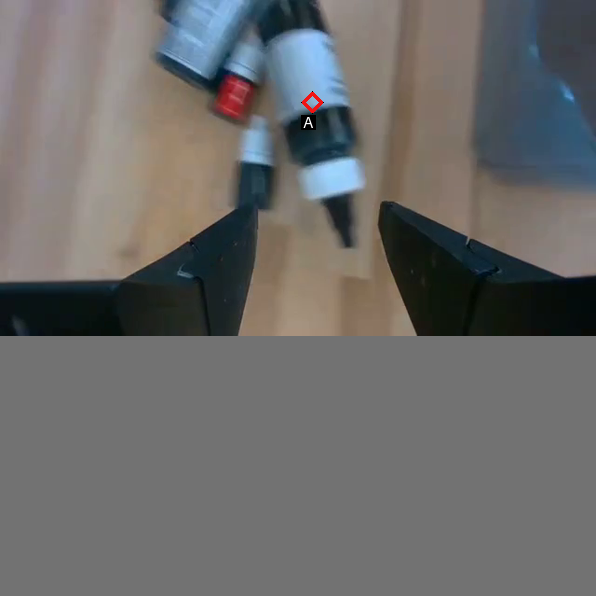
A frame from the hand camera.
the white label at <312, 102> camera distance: 14 cm.
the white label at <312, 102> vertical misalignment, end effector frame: Up by 4 cm.
